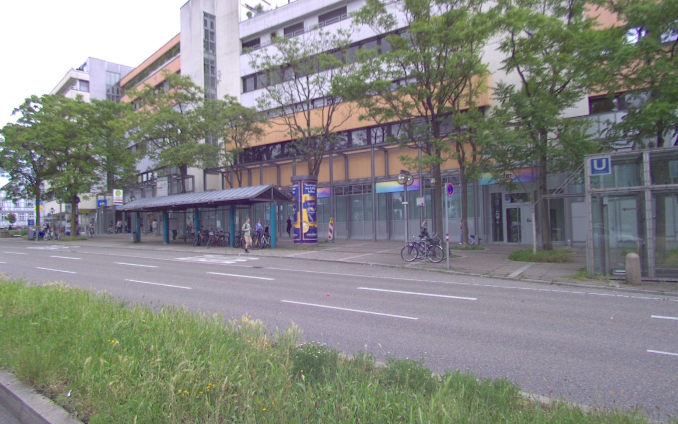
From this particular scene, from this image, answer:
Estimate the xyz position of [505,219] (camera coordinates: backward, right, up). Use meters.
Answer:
(-28.18, 10.31, -0.43)

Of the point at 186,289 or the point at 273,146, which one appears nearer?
the point at 186,289

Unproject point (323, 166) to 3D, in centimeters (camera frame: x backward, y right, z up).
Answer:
(-3498, -131, 352)

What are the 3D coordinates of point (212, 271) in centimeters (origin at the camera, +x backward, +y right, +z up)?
(-1564, -462, -212)

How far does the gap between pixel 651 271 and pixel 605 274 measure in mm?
2760

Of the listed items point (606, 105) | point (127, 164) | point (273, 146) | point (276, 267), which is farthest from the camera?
point (273, 146)

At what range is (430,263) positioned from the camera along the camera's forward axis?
1810 cm

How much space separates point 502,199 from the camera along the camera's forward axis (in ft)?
101

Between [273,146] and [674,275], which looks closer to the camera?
[674,275]

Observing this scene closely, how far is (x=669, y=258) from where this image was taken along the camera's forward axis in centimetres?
1645

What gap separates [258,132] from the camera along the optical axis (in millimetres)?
32075

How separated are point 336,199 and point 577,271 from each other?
70.4 ft

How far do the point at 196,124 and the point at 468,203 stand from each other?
2152 cm

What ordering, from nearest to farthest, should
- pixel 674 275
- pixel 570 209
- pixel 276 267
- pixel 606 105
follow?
1. pixel 674 275
2. pixel 276 267
3. pixel 570 209
4. pixel 606 105

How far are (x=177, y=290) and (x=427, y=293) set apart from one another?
20.0 ft

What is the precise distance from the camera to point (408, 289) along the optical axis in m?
11.5

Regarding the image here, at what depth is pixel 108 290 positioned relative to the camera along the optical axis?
10.1m

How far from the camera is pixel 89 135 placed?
35435 mm

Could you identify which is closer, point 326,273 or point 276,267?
point 326,273

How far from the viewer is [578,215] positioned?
2597 centimetres

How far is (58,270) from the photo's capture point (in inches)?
586

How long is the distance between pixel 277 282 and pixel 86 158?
1245 inches

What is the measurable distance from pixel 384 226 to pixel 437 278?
18093 millimetres
